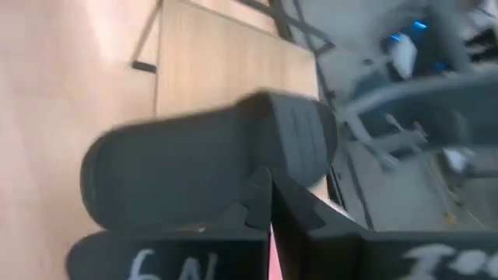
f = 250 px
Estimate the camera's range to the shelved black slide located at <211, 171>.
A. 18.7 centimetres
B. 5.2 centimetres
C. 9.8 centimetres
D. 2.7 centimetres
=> A.
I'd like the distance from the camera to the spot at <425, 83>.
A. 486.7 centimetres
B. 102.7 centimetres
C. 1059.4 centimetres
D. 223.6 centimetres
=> B.
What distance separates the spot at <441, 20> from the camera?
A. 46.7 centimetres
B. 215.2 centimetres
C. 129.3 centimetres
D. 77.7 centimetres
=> B.
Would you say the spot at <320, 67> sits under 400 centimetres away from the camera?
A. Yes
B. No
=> A.
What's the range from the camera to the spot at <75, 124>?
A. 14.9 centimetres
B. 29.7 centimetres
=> B.
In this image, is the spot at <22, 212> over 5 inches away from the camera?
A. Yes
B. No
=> A.
